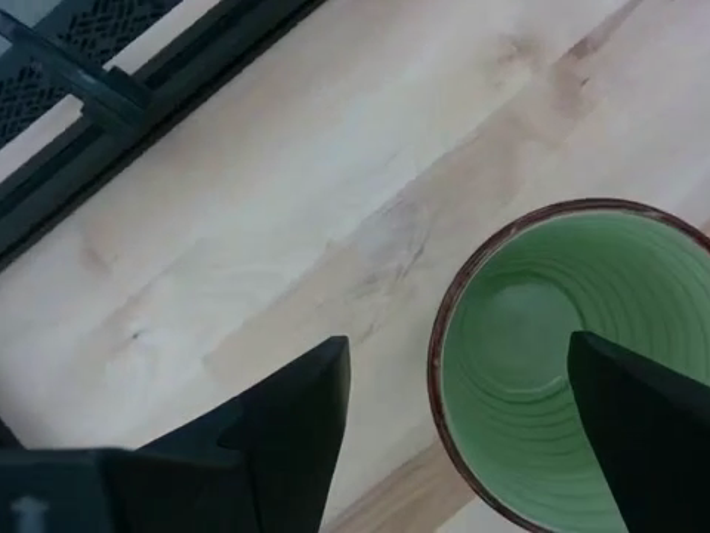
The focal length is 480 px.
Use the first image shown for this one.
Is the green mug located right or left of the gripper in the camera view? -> right
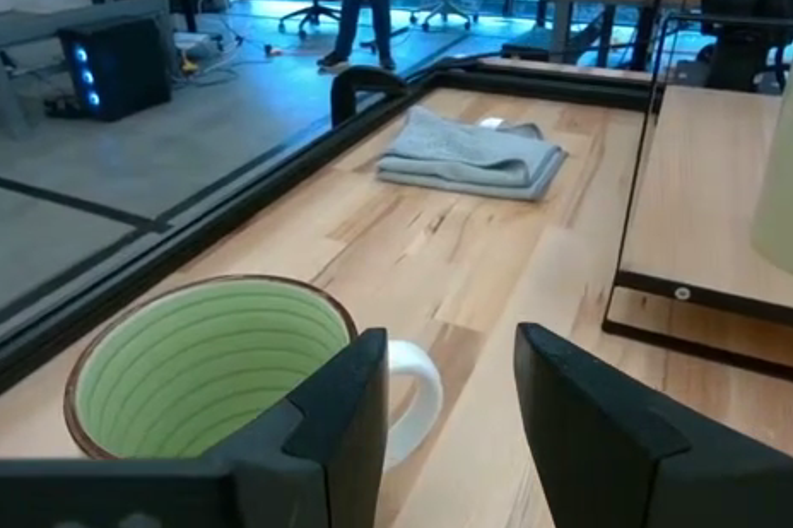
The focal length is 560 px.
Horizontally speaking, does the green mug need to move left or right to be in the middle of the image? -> right
